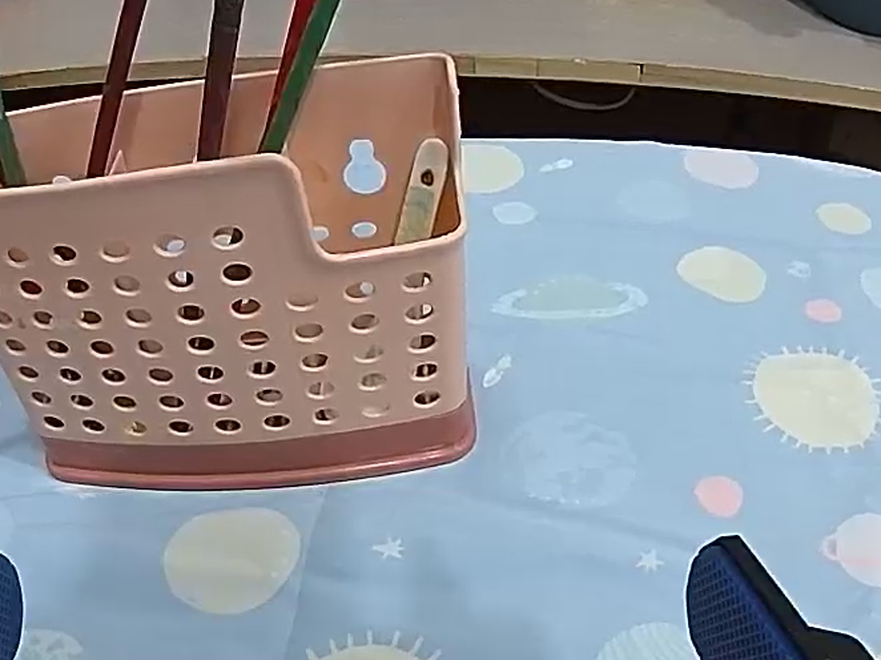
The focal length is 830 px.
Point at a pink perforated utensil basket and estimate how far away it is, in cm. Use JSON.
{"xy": [229, 322], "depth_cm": 27.7}
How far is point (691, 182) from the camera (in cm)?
46.3
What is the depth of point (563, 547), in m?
0.288
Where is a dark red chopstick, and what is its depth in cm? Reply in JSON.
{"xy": [119, 76], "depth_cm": 25.7}
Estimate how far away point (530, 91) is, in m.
0.571
